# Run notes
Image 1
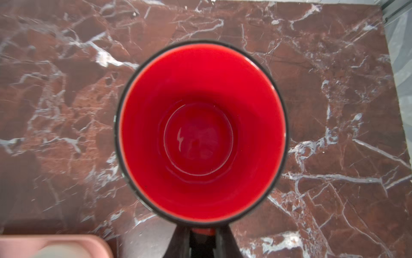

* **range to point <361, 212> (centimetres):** 18.9
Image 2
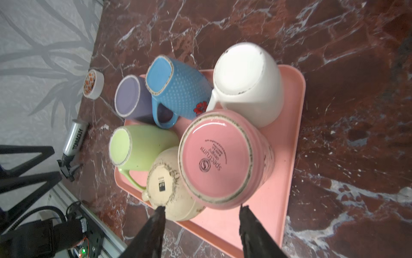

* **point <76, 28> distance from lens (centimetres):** 58.8
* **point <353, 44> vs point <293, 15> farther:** point <293, 15>
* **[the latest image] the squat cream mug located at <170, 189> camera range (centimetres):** 18.3
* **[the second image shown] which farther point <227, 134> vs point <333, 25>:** point <333, 25>
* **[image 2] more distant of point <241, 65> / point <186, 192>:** point <186, 192>
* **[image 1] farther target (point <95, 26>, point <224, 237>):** point <95, 26>
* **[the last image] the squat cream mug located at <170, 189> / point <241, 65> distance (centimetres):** 15.7
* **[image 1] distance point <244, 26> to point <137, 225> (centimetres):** 30.3
